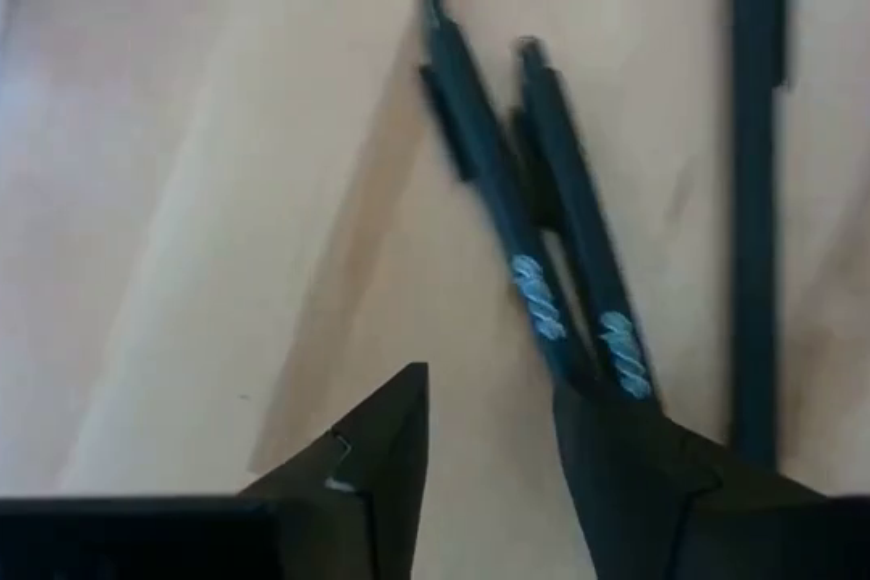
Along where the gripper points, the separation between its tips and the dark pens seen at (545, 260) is 0.8 in.
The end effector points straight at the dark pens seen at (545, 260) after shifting 0.5 in to the right and 0.8 in up.
